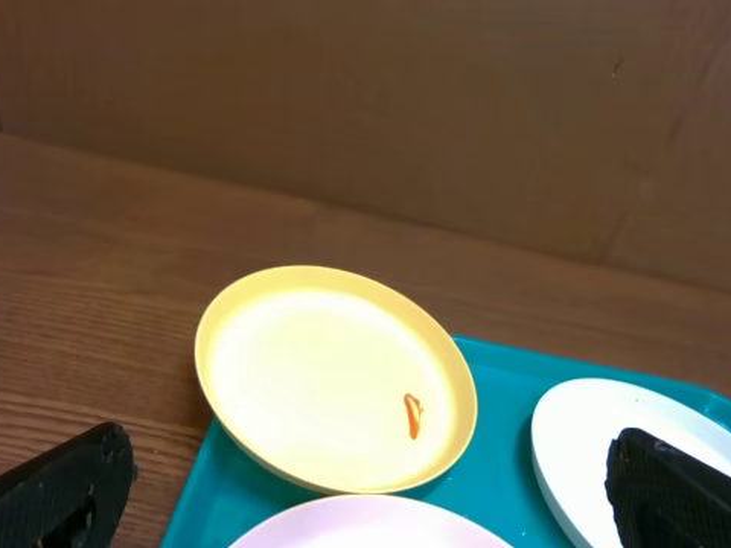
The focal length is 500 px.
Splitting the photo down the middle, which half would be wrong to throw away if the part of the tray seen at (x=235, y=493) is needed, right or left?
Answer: Left.
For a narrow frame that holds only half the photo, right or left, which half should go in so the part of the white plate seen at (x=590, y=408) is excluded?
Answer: Left.
